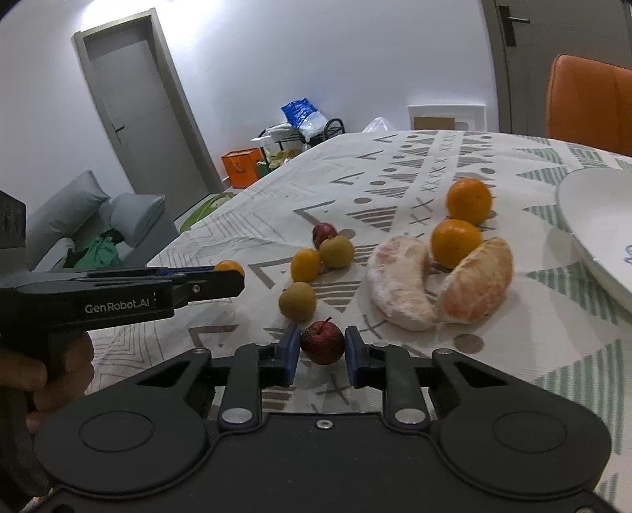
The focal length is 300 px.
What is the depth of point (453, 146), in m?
0.37
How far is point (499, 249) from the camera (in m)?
0.16
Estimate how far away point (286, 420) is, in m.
0.06
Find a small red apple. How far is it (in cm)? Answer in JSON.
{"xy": [323, 342], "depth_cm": 12.5}
